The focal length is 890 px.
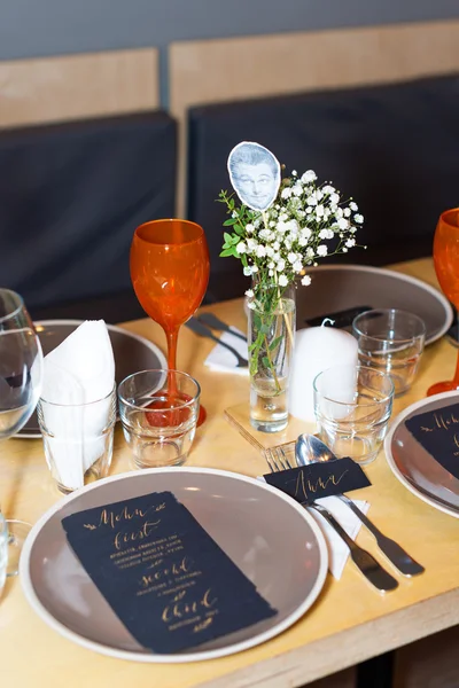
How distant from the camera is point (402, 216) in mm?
2607

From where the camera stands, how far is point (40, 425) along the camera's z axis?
1.06 meters

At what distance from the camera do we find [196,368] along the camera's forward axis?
136cm

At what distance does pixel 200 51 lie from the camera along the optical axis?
7.94ft

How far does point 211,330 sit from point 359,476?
1.56 ft

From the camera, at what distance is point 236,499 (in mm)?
1017

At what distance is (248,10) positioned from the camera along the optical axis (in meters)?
2.53

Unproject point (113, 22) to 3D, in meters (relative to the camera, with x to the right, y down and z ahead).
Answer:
(-0.31, -0.86, 2.38)

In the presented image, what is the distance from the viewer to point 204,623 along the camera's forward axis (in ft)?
2.74

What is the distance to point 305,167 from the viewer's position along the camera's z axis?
2398 millimetres

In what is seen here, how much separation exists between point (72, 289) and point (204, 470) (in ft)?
4.38

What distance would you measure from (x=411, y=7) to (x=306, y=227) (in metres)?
1.92

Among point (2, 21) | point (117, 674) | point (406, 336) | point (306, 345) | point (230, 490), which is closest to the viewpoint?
point (117, 674)

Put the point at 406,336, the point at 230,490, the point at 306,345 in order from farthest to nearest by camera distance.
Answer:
the point at 406,336
the point at 306,345
the point at 230,490

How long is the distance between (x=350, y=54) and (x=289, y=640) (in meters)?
2.14

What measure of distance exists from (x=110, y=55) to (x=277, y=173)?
1436 mm

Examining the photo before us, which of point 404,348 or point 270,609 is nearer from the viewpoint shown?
point 270,609

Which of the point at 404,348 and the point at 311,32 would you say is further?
the point at 311,32

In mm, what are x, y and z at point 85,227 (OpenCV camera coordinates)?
(-360, -291, 2229)

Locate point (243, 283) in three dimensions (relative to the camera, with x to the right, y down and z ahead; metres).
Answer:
(0.04, -0.16, 2.33)

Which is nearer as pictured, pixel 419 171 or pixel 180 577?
pixel 180 577

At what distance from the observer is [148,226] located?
1198 millimetres

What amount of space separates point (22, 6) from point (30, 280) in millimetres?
699
